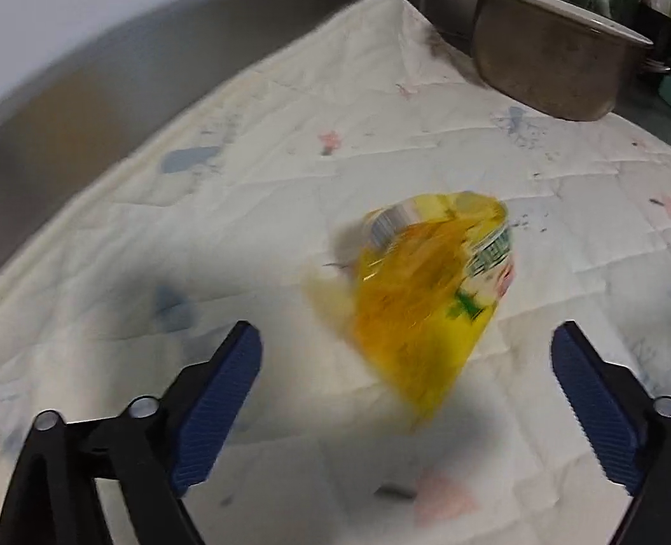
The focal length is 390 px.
The distance from the surface at [86, 116] to the surface at [208, 399] is 138 millimeters.
Going straight from the surface at [216, 135] to the surface at [161, 116] covers 38 millimeters.
The surface at [86, 116] appears at a camera distance of 140 millimeters.
The camera's distance to the surface at [128, 37] comes out to 141 millimeters.
The nearer to the camera, of the surface at [380, 255] and the surface at [582, 191], is the surface at [380, 255].
The surface at [208, 399] appears at a camera distance of 85 millimeters.
